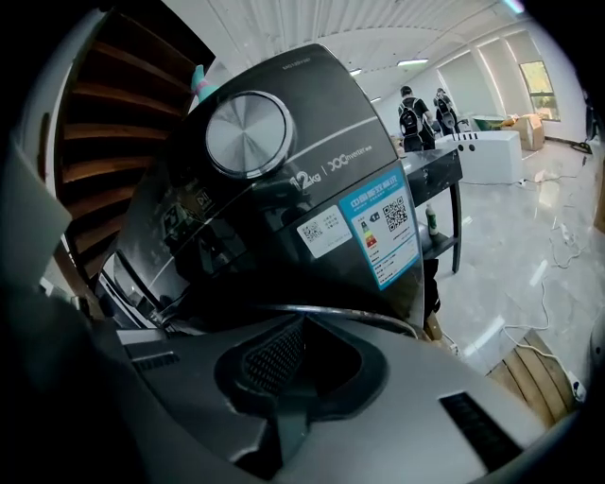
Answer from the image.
Which of the stickers seen at <383, 222> and the round metal knob seen at <250, 135> is at the front, depth-wise? -> The round metal knob.
camera to pixel <378, 196> distance pls -> 11.1 centimetres.
Give me the direct distance from the stickers seen at <383, 222> to the round metal knob seen at <250, 135>. -> 12.6 centimetres.
whether pixel <242, 162> is farther from the viewer than pixel <354, 266> -> Nope.
